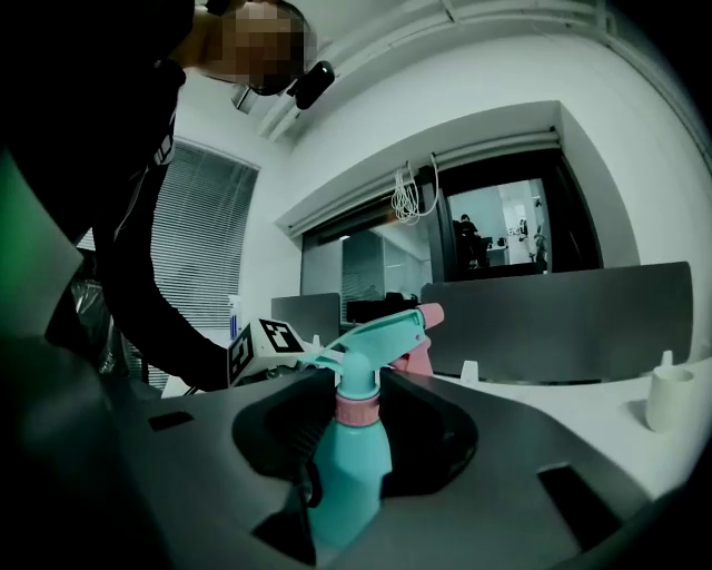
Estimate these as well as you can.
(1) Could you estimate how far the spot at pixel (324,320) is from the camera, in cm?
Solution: Looks like 74.2 cm.
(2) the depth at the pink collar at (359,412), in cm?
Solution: It's roughly 8.9 cm from the lens.
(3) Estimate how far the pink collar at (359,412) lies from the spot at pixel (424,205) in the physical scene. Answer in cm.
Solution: Best guess: 101.1 cm.
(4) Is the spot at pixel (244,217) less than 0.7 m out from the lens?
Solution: no
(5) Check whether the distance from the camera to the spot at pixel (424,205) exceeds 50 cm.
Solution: yes
